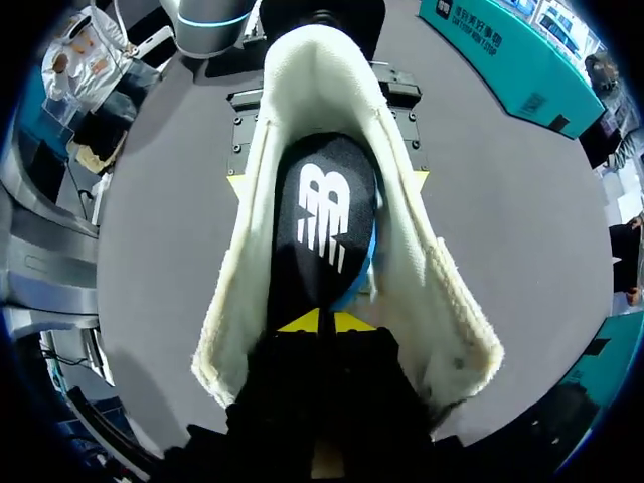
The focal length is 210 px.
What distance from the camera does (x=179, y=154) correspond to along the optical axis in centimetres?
19.5

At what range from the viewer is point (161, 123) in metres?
0.218

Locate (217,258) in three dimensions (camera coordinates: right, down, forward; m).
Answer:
(-0.091, 0.022, 0.163)

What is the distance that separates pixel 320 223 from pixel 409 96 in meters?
0.100

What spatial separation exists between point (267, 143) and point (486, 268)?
0.190 meters

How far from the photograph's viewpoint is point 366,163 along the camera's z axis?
0.348 ft

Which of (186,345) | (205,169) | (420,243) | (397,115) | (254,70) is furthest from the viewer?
(254,70)

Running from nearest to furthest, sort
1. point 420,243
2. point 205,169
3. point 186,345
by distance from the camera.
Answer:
point 420,243 < point 186,345 < point 205,169

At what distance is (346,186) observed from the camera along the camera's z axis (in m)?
0.106

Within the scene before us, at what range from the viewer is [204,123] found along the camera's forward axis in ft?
0.669

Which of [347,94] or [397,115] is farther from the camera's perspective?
[397,115]

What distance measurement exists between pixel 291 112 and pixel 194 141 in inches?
7.33

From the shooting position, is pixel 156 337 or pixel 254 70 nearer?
pixel 156 337

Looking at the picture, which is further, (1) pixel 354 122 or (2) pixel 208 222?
(2) pixel 208 222

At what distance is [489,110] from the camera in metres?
0.188

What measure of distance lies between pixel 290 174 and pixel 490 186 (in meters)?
0.191

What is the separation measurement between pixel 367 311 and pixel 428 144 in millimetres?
160

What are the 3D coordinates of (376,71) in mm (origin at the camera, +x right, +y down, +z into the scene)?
(33, -103, 107)

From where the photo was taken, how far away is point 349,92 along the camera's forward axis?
6.9cm

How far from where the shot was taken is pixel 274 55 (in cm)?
5.2

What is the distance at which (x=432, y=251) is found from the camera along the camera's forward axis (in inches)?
2.44

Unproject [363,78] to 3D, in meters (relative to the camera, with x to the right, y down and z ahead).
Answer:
(0.013, -0.054, 0.060)

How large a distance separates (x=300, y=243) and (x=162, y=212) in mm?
177
